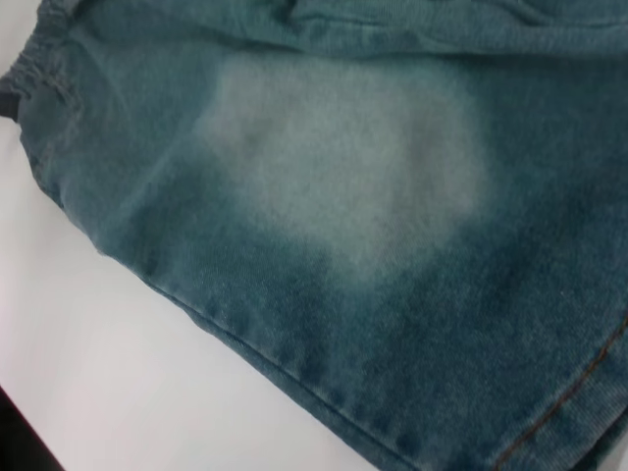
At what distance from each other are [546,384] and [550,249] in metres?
0.05

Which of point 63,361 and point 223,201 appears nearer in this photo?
point 223,201

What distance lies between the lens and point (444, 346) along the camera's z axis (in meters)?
0.23

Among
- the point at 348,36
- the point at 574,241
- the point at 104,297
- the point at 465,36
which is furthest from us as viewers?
the point at 104,297

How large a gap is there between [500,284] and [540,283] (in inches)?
0.55

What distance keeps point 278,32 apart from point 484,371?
20.8cm

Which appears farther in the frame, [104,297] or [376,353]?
[104,297]

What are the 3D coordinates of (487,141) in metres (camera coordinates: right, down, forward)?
(0.069, -0.039, 0.246)

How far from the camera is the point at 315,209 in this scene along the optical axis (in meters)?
0.28

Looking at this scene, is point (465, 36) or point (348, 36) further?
point (348, 36)

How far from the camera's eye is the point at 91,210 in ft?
1.27

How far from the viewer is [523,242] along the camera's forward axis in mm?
227

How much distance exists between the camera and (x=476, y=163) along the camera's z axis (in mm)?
246

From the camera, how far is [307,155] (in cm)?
29.7

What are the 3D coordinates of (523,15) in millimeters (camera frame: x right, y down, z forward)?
(81, -89, 240)

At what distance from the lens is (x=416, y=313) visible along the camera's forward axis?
24.0 cm

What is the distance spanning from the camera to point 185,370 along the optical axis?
31.4 cm

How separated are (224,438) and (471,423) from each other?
0.12m

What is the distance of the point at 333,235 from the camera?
27.3 centimetres

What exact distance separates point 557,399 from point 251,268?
0.497ft

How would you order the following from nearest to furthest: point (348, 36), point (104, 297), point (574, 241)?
point (574, 241) → point (348, 36) → point (104, 297)

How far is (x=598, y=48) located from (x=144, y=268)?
250mm

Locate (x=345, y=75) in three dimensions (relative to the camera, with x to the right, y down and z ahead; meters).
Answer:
(0.013, -0.080, 0.296)
